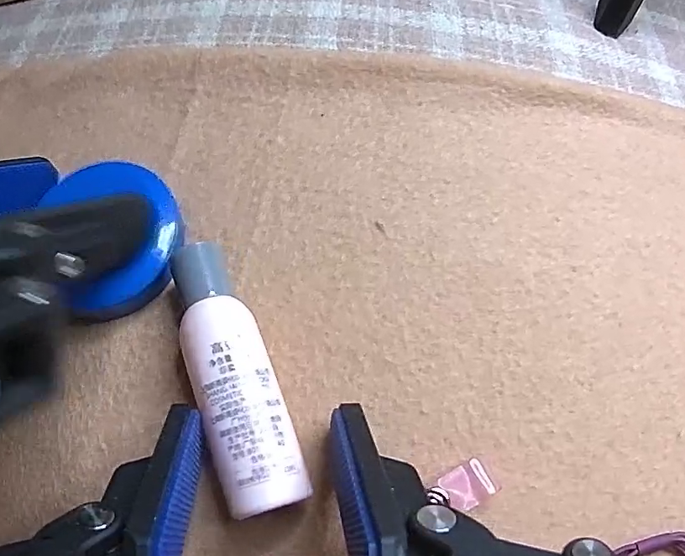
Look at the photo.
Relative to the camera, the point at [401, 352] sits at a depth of 14 cm.
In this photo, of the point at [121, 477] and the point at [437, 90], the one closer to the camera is the point at [121, 477].
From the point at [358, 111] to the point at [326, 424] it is 10 cm.
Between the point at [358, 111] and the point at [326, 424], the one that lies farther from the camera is the point at [358, 111].
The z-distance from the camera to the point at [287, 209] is 15 cm.
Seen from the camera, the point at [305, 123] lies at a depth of 16 cm.
